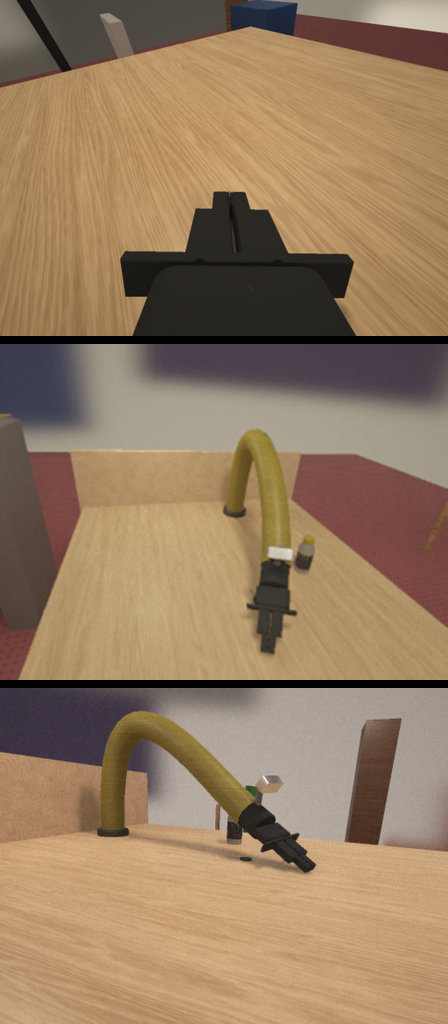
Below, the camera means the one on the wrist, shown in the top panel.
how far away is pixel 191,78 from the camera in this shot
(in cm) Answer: That's 38.7cm.
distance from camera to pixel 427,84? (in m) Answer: 0.292m or so.
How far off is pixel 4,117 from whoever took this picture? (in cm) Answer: Close to 33.5cm.
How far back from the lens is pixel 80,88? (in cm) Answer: Roughly 40.1cm from the viewpoint.
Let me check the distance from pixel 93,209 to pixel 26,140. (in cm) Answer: Somewhere around 19.8cm.
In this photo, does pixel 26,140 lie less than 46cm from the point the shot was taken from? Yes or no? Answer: Yes
